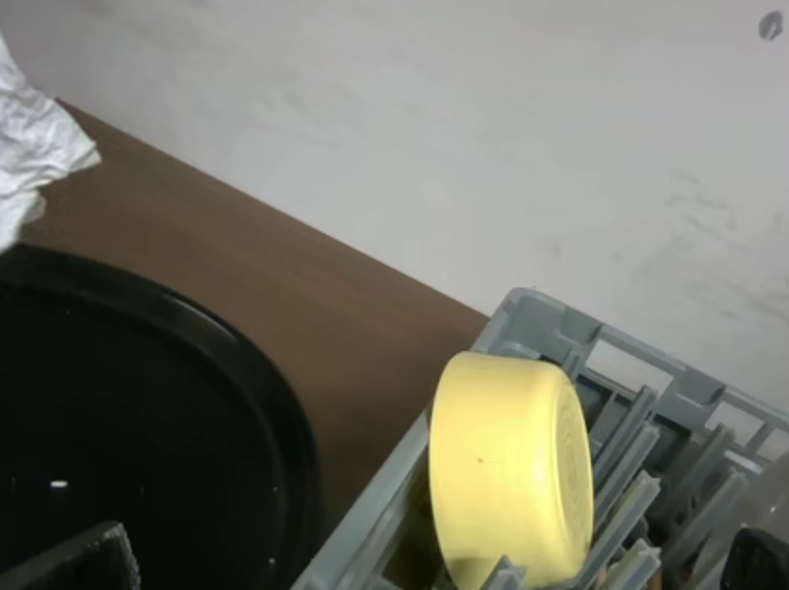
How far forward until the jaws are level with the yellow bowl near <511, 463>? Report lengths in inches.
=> 5.0 inches from the fingertips.
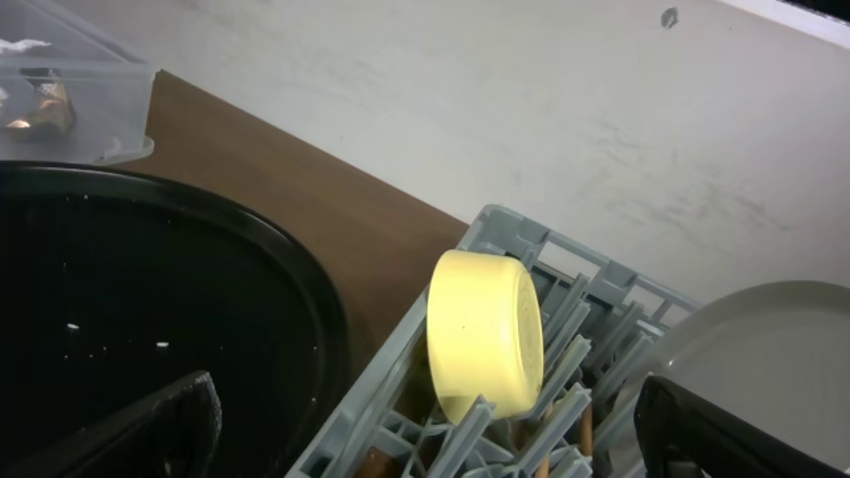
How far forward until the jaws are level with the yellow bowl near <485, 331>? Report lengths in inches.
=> 5.0 inches from the fingertips.
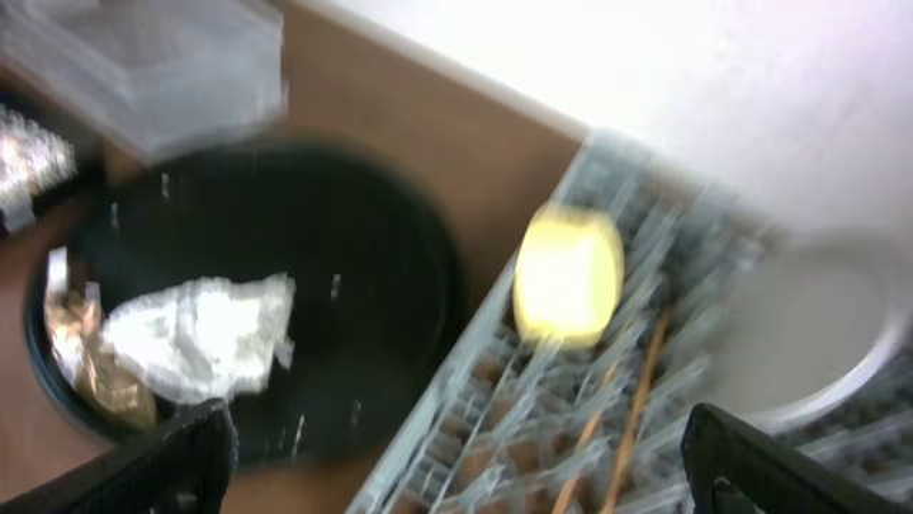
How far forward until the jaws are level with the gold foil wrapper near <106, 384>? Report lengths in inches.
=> 7.0 inches from the fingertips.
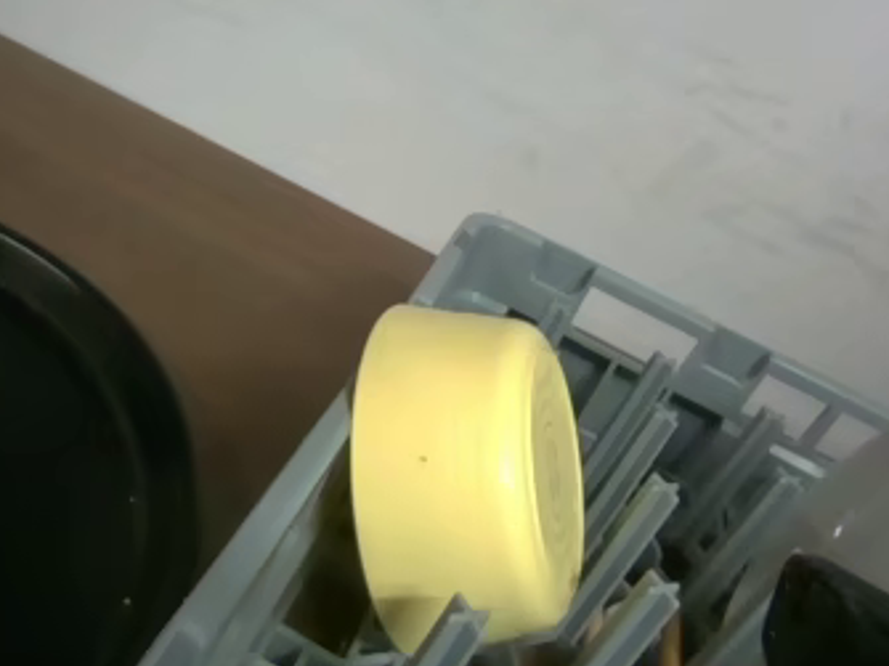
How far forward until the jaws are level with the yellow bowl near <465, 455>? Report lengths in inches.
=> 5.1 inches from the fingertips.
